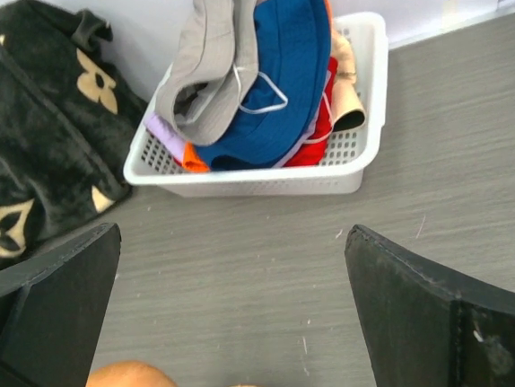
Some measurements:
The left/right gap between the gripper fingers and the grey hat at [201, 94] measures 45 mm to the left.
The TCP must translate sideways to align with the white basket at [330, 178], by 109 mm to the right.
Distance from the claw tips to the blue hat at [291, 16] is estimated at 396 mm.
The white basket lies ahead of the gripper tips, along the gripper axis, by 205 mm.
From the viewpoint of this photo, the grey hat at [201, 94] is 533 mm away.
